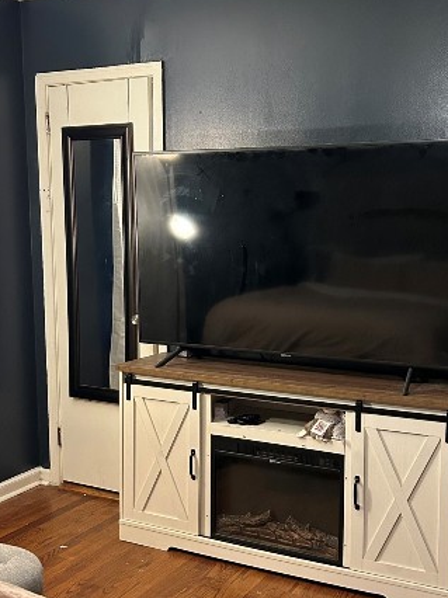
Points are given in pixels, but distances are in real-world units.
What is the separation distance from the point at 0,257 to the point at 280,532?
2.01 m

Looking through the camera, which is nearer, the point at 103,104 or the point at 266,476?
the point at 266,476

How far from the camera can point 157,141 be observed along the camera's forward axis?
3877 mm

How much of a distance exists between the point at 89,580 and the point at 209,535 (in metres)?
0.54

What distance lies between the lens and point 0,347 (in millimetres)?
4137

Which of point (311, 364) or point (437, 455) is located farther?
point (311, 364)

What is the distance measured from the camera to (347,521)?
308cm

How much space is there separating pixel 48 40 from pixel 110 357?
1.68 meters

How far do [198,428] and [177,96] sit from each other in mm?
1602

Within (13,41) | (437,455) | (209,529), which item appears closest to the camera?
(437,455)

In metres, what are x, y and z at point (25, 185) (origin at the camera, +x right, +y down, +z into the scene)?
(-1.07, -0.61, 4.28)

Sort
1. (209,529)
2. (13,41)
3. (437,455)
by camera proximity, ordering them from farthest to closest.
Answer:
(13,41) > (209,529) > (437,455)

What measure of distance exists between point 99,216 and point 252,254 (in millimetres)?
1075

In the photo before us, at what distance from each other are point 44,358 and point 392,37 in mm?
2452

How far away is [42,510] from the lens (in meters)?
4.03

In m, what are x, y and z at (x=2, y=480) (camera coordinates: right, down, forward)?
(-1.18, 0.97, 4.19)

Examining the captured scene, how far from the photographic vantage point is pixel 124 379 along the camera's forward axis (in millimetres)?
3536

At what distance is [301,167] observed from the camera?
3216 mm

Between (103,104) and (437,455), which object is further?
(103,104)

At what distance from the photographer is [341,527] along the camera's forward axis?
3.11 metres

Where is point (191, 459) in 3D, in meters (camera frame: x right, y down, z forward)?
(-0.14, 0.69, 3.39)

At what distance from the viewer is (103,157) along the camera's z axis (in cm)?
404

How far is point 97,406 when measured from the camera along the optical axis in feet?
13.7
